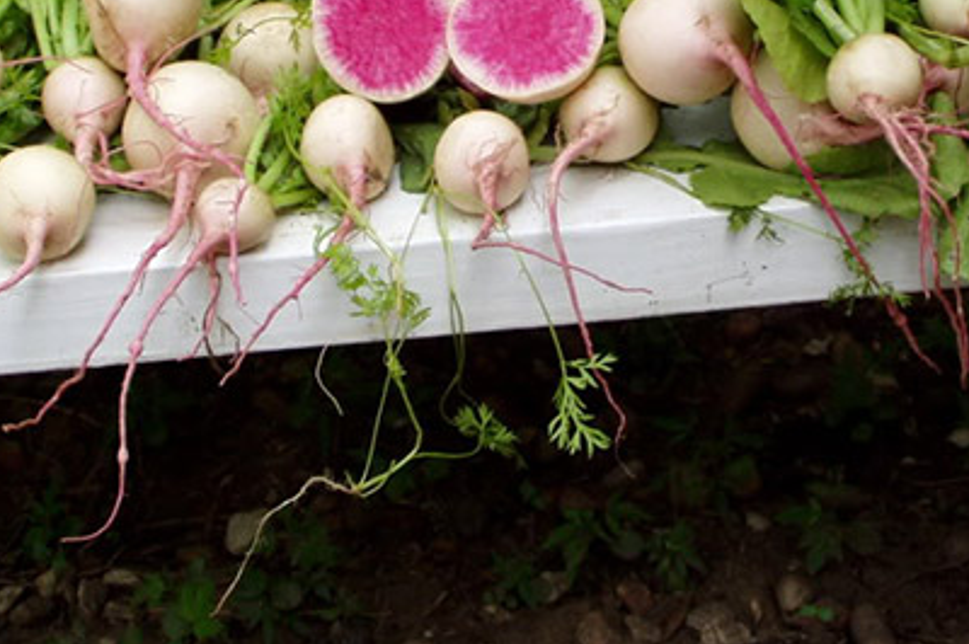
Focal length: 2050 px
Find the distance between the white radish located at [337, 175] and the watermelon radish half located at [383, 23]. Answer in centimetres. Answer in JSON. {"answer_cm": 7.5}
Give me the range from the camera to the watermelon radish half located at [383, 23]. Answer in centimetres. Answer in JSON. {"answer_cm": 85.4}
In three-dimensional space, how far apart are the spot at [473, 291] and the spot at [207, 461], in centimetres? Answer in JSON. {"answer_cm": 36.4}
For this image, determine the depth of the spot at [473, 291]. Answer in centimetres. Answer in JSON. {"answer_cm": 81.2}
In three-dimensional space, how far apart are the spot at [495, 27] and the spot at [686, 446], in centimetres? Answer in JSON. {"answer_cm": 33.7}
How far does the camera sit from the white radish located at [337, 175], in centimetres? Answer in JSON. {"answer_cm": 81.4}
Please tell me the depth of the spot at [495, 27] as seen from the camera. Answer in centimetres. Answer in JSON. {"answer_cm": 84.2}
